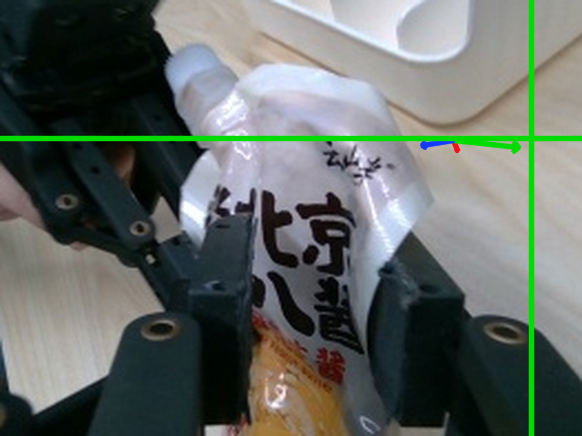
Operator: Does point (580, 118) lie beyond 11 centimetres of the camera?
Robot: yes
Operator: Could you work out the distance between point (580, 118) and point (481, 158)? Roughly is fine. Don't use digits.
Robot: five centimetres
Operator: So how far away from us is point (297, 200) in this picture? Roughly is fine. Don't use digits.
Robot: ten centimetres
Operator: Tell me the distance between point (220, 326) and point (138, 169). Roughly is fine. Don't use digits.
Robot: thirteen centimetres
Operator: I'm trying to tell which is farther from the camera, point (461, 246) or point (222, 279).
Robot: point (461, 246)
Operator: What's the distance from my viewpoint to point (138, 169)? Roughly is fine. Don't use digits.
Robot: nineteen centimetres
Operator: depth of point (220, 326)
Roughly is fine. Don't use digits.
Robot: seven centimetres
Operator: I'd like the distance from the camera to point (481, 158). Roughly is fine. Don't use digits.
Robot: twenty-four centimetres
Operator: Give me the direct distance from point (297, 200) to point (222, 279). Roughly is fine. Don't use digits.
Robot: three centimetres
